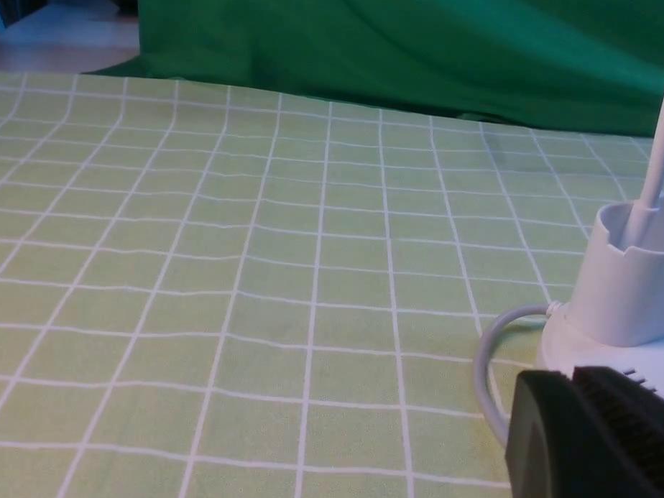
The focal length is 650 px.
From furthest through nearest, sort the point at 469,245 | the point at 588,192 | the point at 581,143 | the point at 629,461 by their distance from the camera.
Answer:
the point at 581,143 → the point at 588,192 → the point at 469,245 → the point at 629,461

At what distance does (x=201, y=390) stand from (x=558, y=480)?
0.261 metres

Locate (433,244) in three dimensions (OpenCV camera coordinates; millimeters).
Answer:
(71, -3, 457)

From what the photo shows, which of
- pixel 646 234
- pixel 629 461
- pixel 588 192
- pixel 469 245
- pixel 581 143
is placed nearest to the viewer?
pixel 629 461

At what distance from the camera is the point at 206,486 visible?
283 mm

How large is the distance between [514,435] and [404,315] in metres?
0.271

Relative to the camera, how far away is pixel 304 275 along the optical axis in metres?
0.418

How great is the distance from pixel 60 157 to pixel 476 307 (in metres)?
0.361

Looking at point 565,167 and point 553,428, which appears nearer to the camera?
point 553,428

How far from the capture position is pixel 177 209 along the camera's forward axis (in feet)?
1.566

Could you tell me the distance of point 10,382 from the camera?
1.074 ft

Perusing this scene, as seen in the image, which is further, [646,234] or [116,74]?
[116,74]

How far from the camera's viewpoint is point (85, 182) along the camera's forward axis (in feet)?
1.649

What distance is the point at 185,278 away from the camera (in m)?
0.408

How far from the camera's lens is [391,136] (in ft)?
1.998

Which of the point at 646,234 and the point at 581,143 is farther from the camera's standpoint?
the point at 581,143

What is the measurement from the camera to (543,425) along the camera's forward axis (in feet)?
0.329

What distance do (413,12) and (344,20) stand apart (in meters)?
0.065

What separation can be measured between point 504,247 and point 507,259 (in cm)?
1.5

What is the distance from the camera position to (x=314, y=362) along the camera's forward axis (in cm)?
35.1

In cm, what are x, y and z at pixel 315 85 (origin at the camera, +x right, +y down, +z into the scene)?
(-1.6, -16.4, 65.0)

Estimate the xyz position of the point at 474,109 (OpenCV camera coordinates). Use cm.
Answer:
(14.0, -13.7, 64.1)

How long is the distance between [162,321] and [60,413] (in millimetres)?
78
